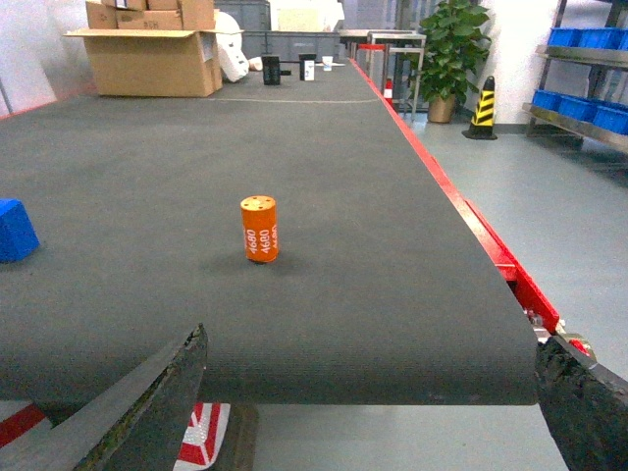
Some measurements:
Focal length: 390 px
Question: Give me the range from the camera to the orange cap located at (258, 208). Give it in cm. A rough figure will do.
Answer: Maybe 50 cm.

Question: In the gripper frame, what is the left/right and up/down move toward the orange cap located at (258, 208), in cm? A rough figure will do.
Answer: It's 9 cm to the left and 14 cm down.

